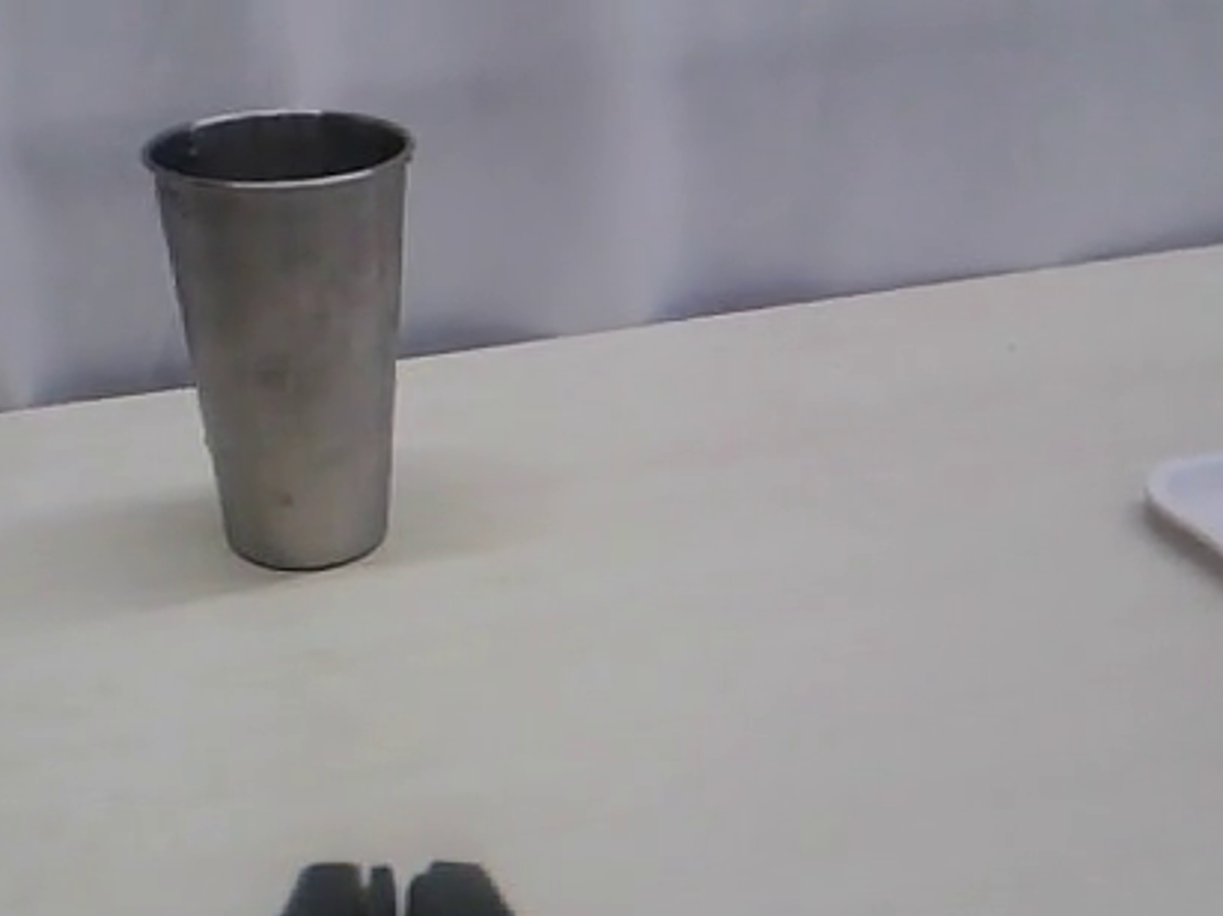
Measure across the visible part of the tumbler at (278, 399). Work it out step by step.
True size ~ 15.8 cm
Endpoints: (278, 114), (278, 569)
Apparent size = 569 - 114 = 455 px
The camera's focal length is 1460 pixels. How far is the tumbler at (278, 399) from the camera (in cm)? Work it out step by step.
Distance = focal length * true size / apparent size = 1460 * 15.8 / 455 = 50.7 cm
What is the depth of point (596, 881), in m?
0.38
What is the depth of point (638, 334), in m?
0.71
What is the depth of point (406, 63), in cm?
63.6
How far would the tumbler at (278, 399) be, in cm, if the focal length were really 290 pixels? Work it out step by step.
Distance = focal length * true size / apparent size = 290 * 15.8 / 455 = 10.1 cm
